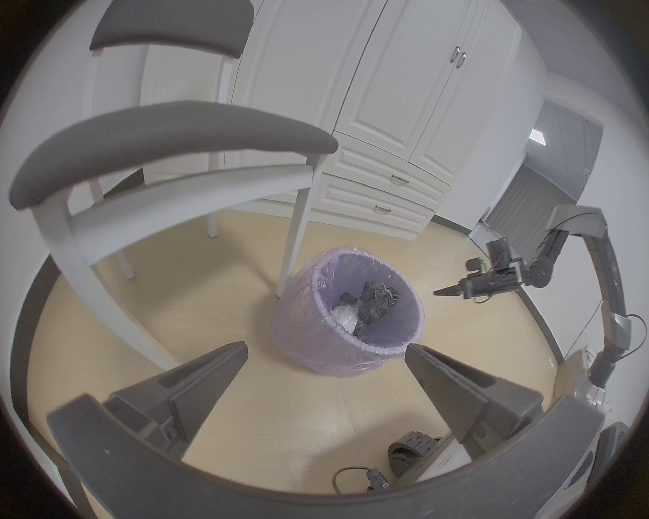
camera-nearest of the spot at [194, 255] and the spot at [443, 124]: The spot at [194, 255]
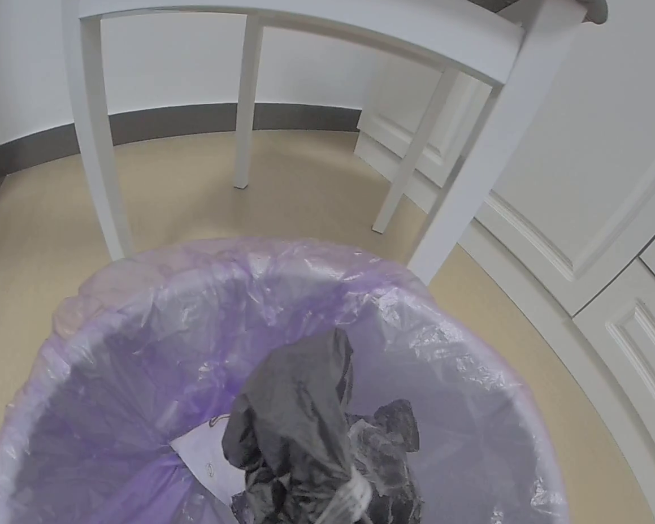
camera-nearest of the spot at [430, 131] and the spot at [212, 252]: The spot at [212, 252]
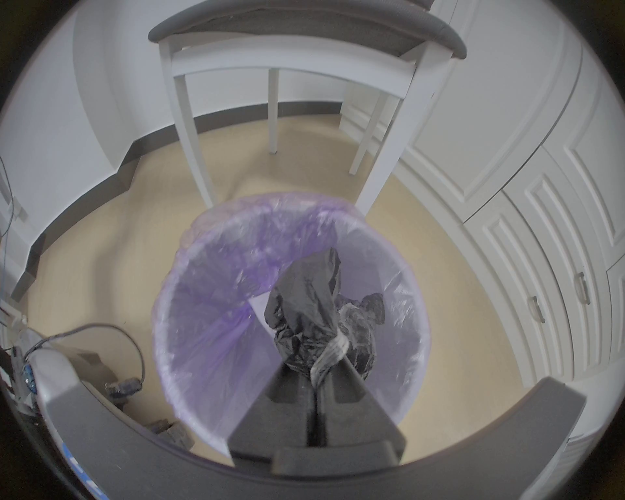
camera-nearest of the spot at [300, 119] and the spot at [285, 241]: The spot at [285, 241]
